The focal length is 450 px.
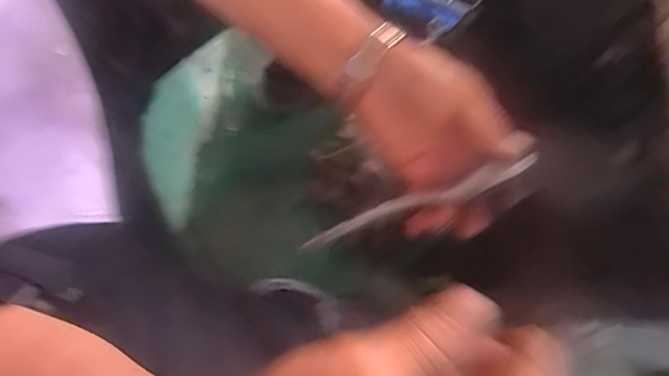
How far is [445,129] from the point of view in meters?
0.302

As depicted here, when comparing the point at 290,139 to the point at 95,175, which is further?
the point at 290,139

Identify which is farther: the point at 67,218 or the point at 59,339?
the point at 67,218

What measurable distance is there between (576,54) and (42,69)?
0.486 m

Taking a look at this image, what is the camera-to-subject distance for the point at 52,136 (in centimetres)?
35.7

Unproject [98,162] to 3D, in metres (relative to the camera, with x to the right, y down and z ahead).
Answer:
(-0.187, -0.020, 0.360)

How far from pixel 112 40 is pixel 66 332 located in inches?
19.18

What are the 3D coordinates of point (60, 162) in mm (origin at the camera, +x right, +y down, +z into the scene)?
(-210, -19, 348)

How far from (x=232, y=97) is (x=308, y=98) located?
0.475 ft

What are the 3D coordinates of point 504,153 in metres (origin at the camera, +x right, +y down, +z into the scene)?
(0.108, -0.022, 0.288)

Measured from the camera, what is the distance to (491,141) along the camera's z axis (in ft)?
0.950

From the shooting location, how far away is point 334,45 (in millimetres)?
314

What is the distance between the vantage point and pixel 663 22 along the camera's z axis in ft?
1.025

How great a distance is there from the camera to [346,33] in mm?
313

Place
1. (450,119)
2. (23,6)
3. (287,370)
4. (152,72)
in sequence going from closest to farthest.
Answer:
(287,370) < (450,119) < (23,6) < (152,72)

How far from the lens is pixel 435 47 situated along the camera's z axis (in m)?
0.296

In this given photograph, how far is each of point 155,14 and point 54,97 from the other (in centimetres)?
31.5

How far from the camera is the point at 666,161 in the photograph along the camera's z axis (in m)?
0.305

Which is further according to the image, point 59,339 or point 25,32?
point 25,32

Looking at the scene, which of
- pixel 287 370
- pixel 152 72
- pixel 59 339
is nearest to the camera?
pixel 287 370

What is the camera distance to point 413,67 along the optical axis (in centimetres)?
30.1

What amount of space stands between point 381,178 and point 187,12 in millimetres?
385
